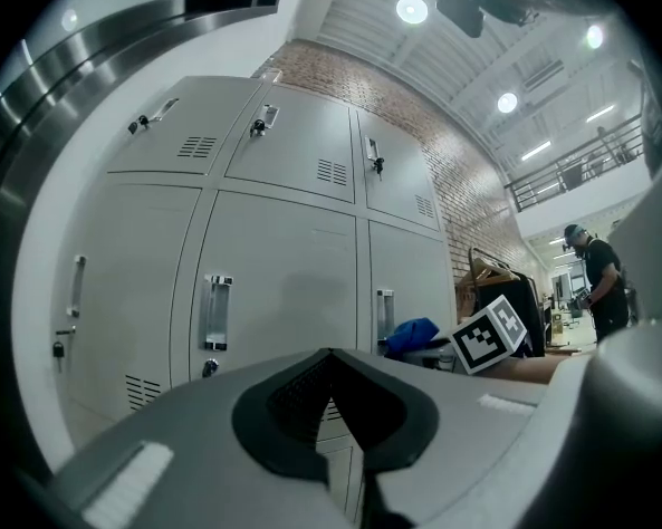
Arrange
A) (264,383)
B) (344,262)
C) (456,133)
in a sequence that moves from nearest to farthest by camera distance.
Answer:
(264,383), (344,262), (456,133)

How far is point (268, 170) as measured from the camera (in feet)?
0.962

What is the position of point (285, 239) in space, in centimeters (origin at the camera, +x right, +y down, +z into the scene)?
(-7.6, -4.2, 27.2)

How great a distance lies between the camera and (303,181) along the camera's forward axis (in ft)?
1.032

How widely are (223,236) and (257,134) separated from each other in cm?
25.5

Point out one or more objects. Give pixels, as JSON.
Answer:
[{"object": "person", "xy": [596, 280]}]

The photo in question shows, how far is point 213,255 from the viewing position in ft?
0.738

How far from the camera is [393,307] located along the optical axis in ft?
1.036

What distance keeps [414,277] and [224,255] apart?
375 millimetres

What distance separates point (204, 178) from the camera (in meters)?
0.244

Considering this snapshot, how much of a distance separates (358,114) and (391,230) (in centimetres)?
45.8

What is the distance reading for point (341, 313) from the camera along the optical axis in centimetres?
27.5

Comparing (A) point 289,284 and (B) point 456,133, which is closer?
(A) point 289,284

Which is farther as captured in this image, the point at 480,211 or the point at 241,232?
the point at 480,211

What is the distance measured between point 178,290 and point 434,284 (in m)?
0.516

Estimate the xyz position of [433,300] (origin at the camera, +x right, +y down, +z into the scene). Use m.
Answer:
(0.248, 0.087, 0.364)

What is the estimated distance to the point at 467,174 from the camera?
2337 mm

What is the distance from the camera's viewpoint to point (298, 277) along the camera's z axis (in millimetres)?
265
